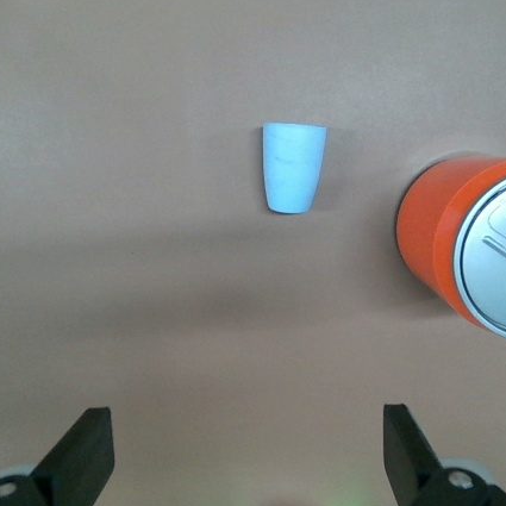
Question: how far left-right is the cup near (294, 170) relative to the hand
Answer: Right 0.033 metres.

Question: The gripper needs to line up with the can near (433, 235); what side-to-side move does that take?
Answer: Right 0.168 metres.

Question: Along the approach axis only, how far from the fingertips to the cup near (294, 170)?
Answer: Approximately 0.397 metres.

